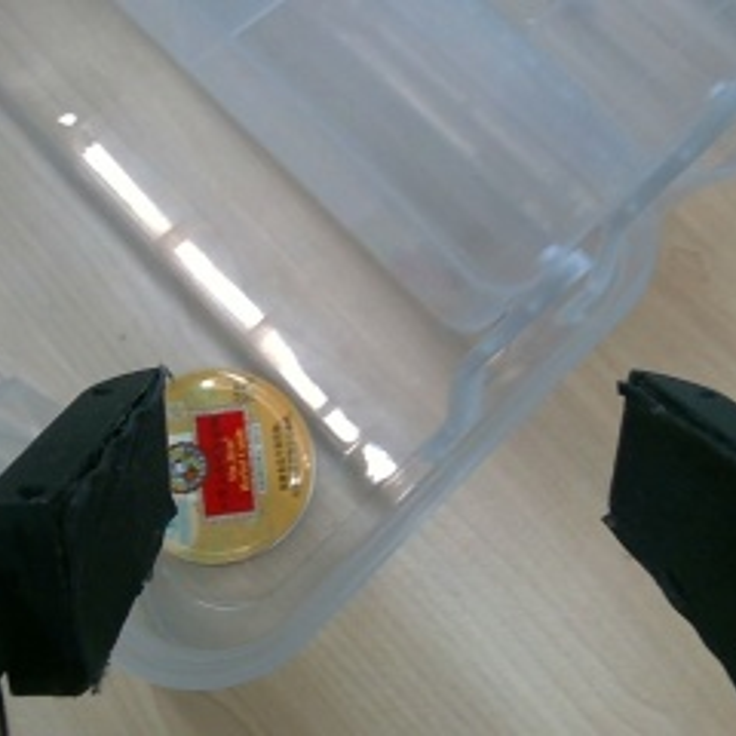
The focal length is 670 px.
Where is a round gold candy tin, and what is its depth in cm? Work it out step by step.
Pixel: (240, 458)
Endpoints: (240, 372), (240, 559)
Size in the image = 559 - 372 = 187 px
Actual size ≈ 6.7 cm
Depth = focal length × actual size / size in the image = 670 × 6.7 / 187 = 24.0 cm
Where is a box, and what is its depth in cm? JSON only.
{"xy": [326, 194], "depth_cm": 29.4}
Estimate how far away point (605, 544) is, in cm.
26.6
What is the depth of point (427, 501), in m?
0.265
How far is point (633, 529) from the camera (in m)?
0.094
